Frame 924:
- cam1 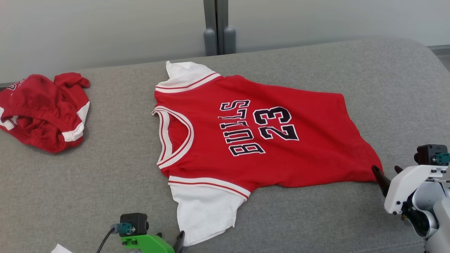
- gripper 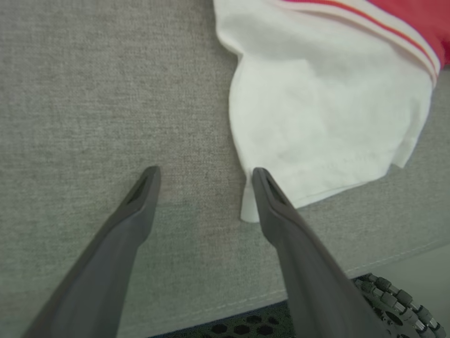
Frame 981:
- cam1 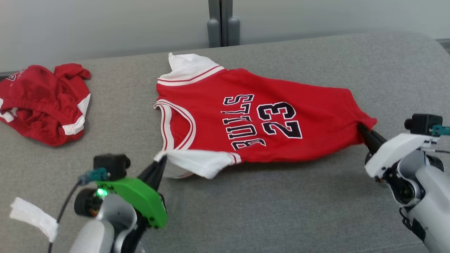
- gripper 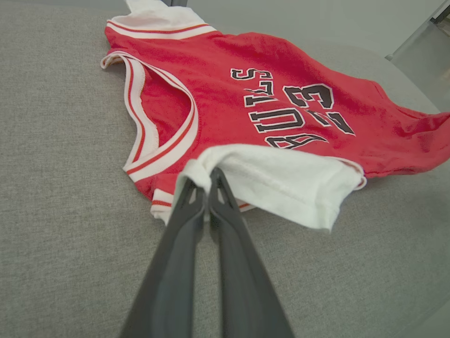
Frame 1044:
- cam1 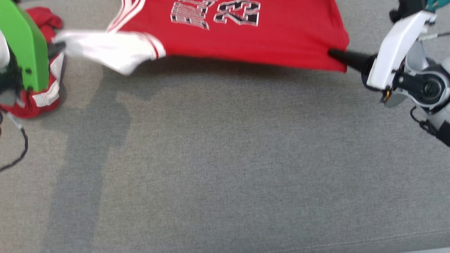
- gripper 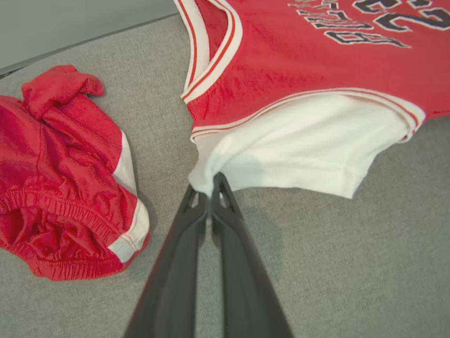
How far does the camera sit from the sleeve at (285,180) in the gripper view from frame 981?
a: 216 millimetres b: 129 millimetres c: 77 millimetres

b

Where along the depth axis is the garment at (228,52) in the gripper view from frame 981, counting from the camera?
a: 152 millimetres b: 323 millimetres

b

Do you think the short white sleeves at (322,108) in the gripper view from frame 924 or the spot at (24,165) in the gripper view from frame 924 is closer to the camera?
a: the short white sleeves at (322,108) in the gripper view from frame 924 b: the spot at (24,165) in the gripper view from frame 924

b

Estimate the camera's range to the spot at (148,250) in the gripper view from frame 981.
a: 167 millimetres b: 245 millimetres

a

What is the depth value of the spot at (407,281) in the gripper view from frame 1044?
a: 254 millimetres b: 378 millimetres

a

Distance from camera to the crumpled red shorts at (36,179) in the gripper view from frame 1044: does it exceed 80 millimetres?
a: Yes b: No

a

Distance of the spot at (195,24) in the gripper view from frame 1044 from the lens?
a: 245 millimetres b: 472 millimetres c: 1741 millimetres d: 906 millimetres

a

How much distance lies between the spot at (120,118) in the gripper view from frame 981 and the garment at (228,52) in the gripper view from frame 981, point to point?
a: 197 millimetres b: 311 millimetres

a

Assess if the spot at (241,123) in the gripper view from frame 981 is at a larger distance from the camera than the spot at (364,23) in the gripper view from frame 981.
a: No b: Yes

a

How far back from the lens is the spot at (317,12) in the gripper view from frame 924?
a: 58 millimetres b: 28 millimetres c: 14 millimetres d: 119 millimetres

d

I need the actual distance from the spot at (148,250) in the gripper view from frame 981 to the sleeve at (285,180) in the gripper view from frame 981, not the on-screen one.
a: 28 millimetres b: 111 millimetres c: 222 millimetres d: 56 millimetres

b

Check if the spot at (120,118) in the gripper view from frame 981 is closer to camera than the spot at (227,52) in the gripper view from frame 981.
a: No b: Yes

b

